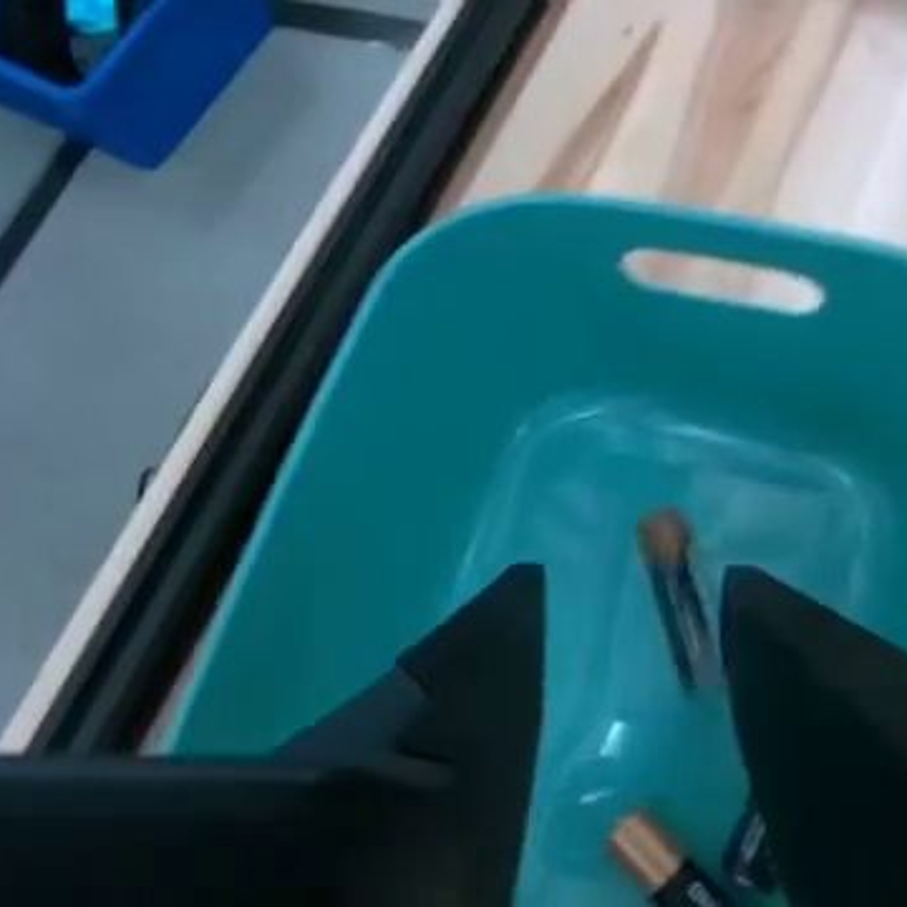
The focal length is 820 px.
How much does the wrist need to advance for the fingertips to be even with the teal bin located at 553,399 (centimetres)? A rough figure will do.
approx. 14 cm
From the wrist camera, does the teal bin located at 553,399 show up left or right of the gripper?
left
